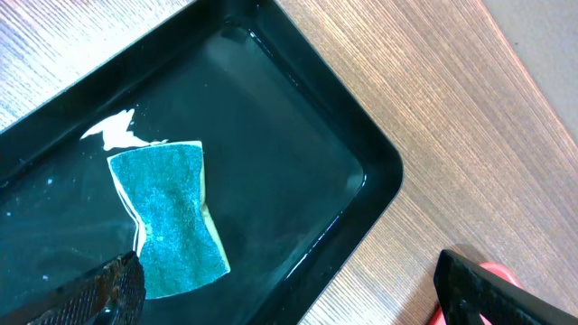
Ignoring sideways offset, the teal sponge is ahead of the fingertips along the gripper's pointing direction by 0.068 meters.
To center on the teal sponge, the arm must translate left.
